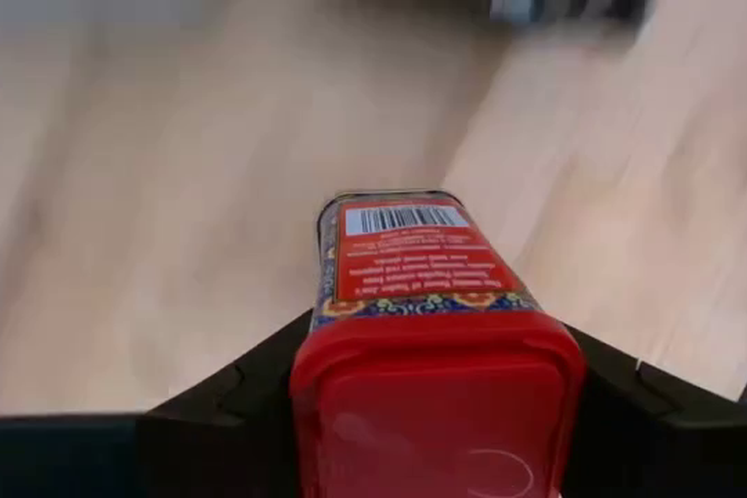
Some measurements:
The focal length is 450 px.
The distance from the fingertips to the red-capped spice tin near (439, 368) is 4.7 cm.
